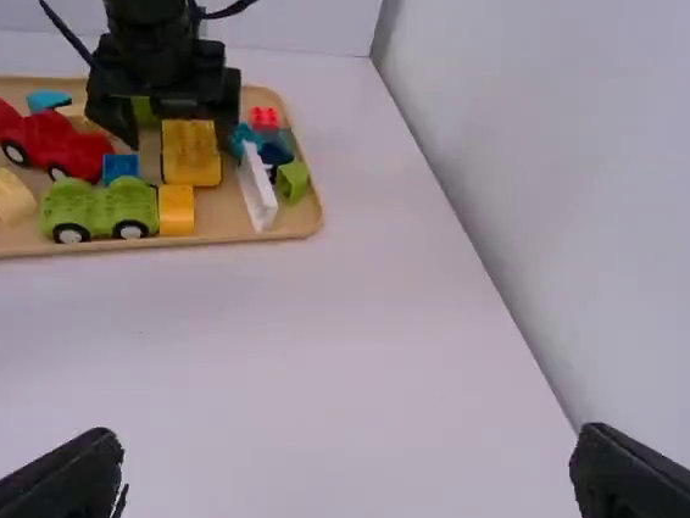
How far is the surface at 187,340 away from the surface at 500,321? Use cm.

30.0 centimeters

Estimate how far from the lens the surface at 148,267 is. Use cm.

42.8 centimeters

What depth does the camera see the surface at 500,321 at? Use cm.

48.0 centimeters

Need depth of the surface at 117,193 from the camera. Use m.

0.443 meters

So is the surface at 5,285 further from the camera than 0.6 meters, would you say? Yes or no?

No

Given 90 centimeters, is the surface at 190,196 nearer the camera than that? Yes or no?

Yes

